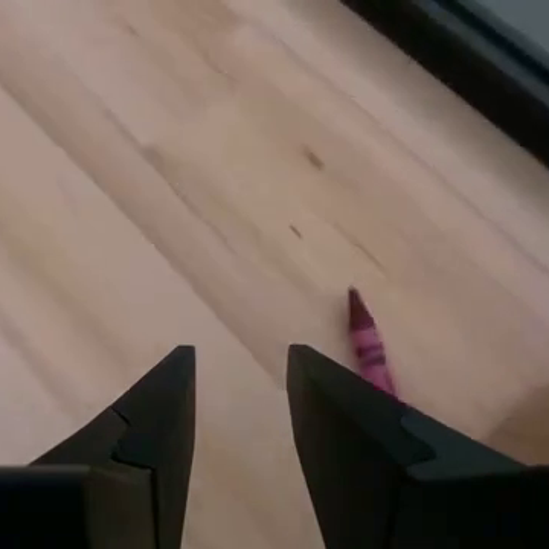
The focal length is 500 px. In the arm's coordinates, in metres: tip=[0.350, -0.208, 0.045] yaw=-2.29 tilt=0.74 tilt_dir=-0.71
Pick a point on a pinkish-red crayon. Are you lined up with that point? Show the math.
Pinkish-red crayon: at (363, 333)
Going straight down, the gripper lands at: (235, 395)
Offset right in the image ≈ 0.042 m
Offset up in the image ≈ 0.019 m
Image right, in the arm's axes = (cos(yaw), sin(yaw)) = (cos(-2.29), sin(-2.29)) = (-0.659, -0.752)
Image up, in the arm's axes = (-sin(yaw), cos(yaw)) = (0.752, -0.659)
Move = offset right · image right + offset up · image up = 0.042 · (-0.659, -0.752) + 0.019 · (0.752, -0.659) = (-0.013, -0.044) m
Target = tip + move = (0.350, -0.208) + (-0.013, -0.044) = (0.337, -0.252) m
Distance to move = √((-0.013)² + (-0.044)²) = 0.046 m
Lined up (within 0.02 m)? 0.046 ≥ 0.02, so no
